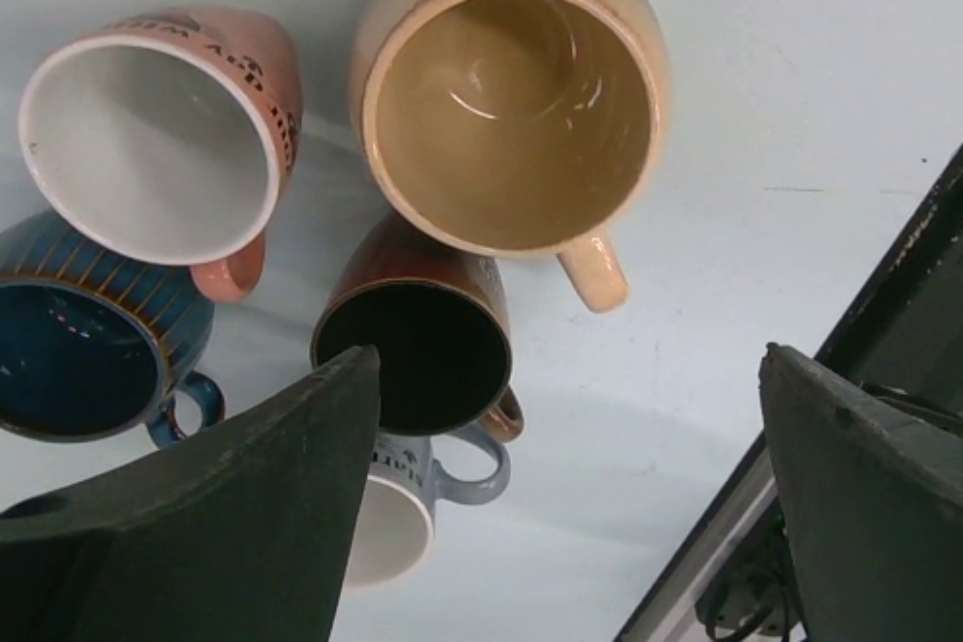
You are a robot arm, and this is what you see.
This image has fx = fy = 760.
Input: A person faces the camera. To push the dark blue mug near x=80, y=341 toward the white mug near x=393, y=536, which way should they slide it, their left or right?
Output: left
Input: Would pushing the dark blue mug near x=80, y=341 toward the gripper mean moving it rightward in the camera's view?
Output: yes
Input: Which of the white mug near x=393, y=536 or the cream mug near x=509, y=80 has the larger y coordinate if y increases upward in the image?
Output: the cream mug
